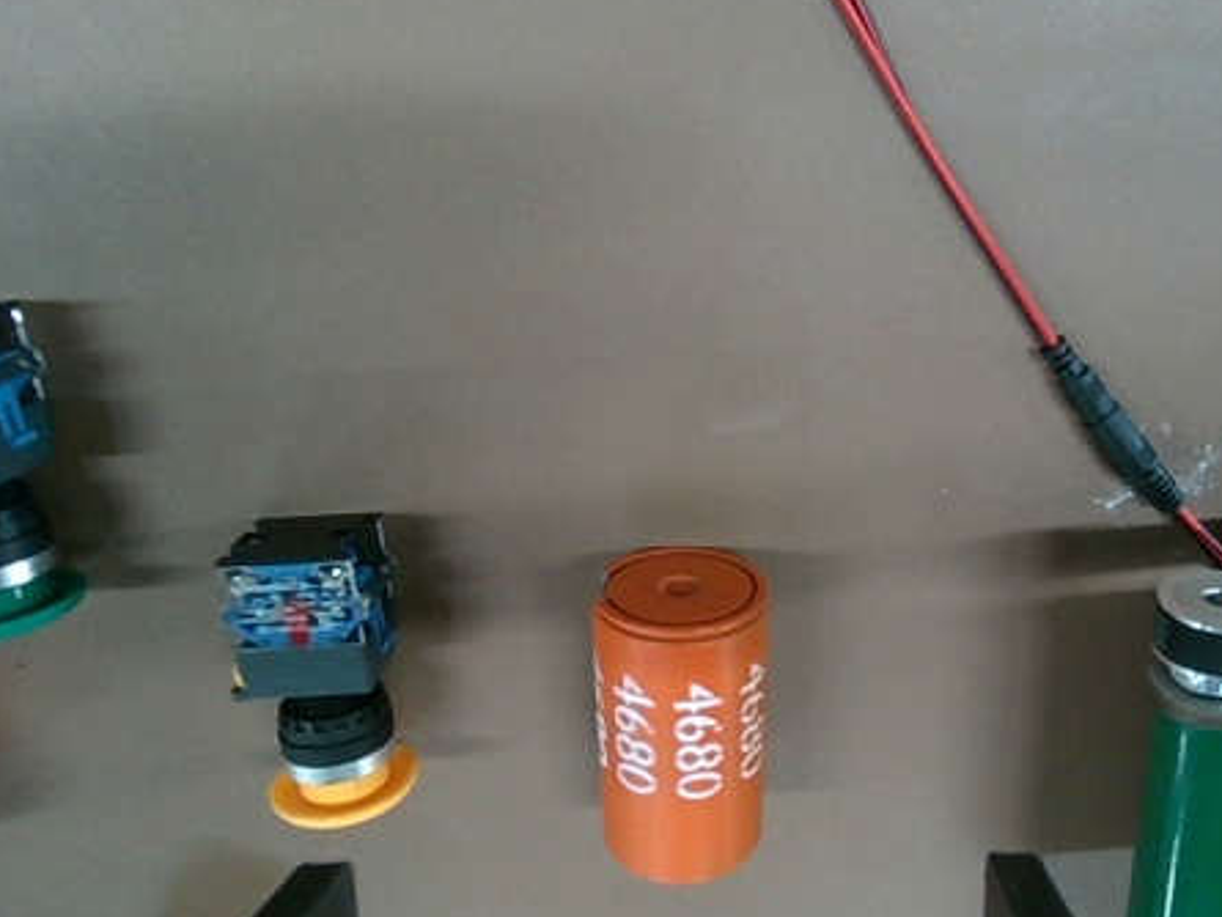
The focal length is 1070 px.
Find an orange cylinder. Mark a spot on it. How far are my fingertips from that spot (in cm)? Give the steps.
Where the fingertips would meet: pixel (678, 881), depth: about 16.4 cm
Orange cylinder: pixel (676, 610), depth: about 26.2 cm
Ahead = object depth - fingertip depth = 26.2 - 16.4 = 9.8 cm
Right of the fingertips: about -0.6 cm
Down from the fingertips: about -3.0 cm
Straight-line distance = sqrt(ahead^2 + right^2 + down^2) = sqrt(9.8^2 + (-0.6)^2 + (-3.0)^2) = 10.3 cm
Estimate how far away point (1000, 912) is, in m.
0.139
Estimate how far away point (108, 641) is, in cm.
29.3
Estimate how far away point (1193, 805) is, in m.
0.252
